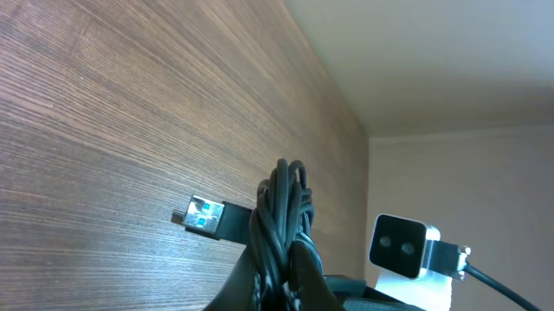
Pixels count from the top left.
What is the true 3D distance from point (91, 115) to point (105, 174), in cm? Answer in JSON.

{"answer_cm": 5.0}

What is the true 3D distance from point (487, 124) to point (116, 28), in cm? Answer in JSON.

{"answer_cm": 97.6}

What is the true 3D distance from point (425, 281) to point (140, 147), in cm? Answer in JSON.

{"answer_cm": 26.5}

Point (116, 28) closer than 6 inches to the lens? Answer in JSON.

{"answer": false}

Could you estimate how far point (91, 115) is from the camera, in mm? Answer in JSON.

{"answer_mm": 228}

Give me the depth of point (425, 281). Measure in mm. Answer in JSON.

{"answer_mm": 207}

